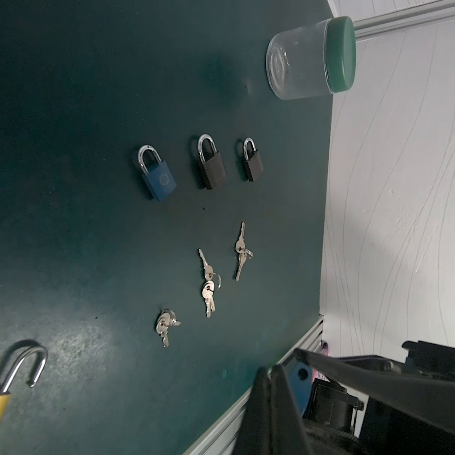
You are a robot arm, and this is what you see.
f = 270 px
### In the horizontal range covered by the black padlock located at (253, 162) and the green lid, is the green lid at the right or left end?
Right

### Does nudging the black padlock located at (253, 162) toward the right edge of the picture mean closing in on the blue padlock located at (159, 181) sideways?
No

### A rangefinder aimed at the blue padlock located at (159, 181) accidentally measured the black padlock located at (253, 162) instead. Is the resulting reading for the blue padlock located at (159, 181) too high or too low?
Too high

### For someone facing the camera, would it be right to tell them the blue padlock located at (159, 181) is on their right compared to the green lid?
Yes

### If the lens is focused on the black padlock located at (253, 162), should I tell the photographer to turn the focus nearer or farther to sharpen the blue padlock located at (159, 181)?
Nearer

